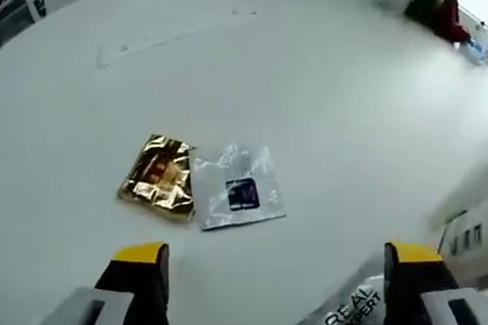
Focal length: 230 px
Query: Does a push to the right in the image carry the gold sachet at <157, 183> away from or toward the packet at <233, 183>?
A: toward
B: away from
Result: A
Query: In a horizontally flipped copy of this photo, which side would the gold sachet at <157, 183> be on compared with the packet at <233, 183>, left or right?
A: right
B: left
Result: A
